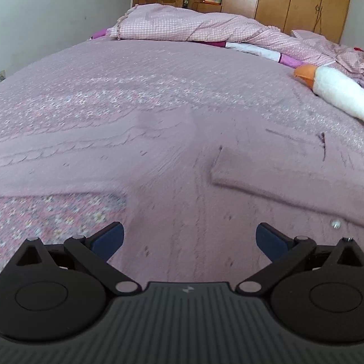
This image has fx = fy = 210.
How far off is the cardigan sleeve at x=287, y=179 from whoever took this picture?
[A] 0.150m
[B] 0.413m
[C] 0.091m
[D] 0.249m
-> [D]
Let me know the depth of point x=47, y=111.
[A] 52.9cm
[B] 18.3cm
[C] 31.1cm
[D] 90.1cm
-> [C]
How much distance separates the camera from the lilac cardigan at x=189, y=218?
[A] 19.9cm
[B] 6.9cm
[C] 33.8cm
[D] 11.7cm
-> [A]
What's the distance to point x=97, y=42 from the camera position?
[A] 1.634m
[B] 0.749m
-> [B]
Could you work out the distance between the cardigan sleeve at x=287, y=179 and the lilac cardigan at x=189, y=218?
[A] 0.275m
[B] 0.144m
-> [B]
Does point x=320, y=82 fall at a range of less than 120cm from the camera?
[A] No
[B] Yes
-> [B]
